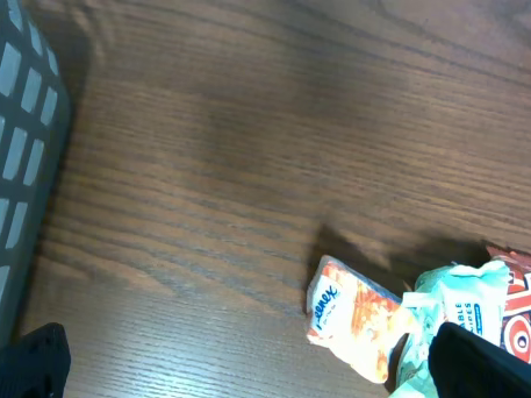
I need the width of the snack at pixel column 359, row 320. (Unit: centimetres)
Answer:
5.7 centimetres or so.
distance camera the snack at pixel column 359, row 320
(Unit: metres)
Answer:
That's 0.215 metres.
